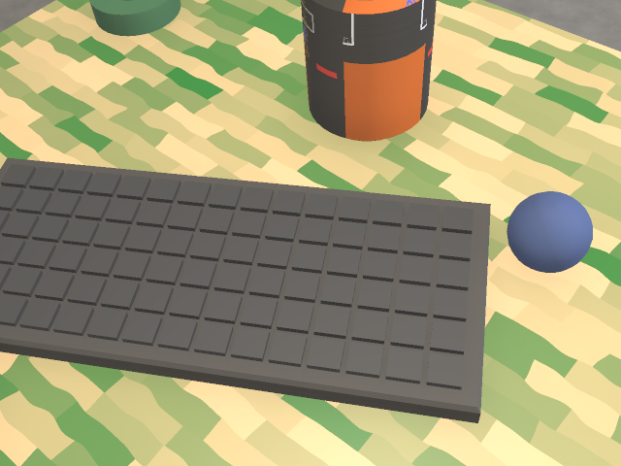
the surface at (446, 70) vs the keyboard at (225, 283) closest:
keyboard at (225, 283)
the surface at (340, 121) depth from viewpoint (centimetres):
46.8
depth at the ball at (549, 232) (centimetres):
37.8
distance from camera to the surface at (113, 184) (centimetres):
44.6
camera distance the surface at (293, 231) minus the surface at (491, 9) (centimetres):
-15.1
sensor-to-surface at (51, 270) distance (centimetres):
41.0
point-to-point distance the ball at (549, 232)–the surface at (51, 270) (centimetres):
26.5
